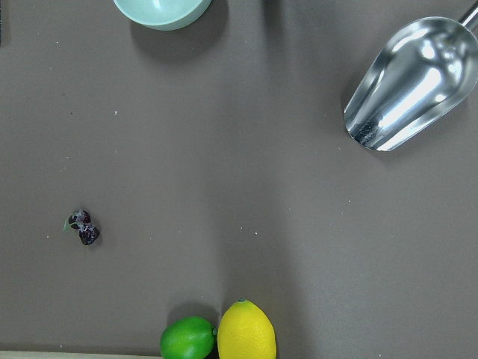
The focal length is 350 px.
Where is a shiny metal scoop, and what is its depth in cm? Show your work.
Position in the image: (423, 71)
Endpoints: (391, 39), (446, 112)
Size in pixels = sqrt((446 - 391)^2 + (112 - 39)^2) = 91 px
True size ≈ 9.6 cm
Depth = focal length * true size / size in pixels = 350 * 9.6 / 91 = 36.9 cm
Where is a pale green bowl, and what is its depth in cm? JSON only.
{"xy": [154, 14], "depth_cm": 44.2}
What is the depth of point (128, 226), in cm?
46.1
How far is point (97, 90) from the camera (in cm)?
47.1
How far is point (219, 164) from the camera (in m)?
0.437
